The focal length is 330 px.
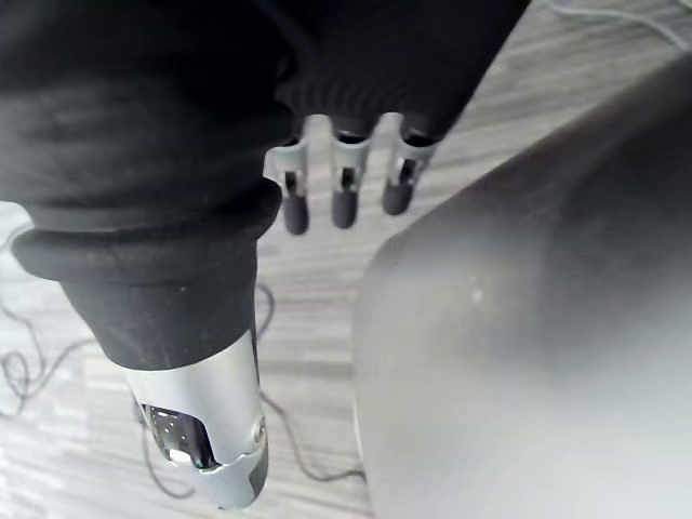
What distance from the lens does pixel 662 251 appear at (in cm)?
8.8

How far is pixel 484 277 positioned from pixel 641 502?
3.01 inches

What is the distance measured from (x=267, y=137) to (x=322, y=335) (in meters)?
0.622

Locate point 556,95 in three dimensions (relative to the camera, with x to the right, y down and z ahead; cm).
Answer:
(36.1, -28.8, 53.3)

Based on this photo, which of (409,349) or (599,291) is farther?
(409,349)

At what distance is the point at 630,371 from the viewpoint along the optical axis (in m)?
0.088

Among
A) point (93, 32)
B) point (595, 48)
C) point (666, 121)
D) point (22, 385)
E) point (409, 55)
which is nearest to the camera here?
point (93, 32)

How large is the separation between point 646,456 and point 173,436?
0.385ft

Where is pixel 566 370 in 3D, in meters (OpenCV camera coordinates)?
(0.071, 0.031, 0.100)

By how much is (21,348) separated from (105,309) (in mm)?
1412

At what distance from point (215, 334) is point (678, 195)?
12.6cm

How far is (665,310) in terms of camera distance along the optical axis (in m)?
0.085

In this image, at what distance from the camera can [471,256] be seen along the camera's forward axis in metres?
0.133

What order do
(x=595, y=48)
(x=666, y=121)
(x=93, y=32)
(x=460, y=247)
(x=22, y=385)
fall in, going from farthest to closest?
(x=22, y=385), (x=595, y=48), (x=460, y=247), (x=666, y=121), (x=93, y=32)

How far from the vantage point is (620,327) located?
9.2cm

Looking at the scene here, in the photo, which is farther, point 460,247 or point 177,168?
point 460,247

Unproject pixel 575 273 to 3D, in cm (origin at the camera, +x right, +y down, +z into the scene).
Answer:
(7.5, 0.1, 10.2)

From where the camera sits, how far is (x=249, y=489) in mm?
91

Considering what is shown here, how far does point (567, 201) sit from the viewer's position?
110 mm

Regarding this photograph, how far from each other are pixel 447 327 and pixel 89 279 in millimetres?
122

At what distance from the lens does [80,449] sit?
2.971 feet

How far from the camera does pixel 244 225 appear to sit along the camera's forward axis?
6.1 cm
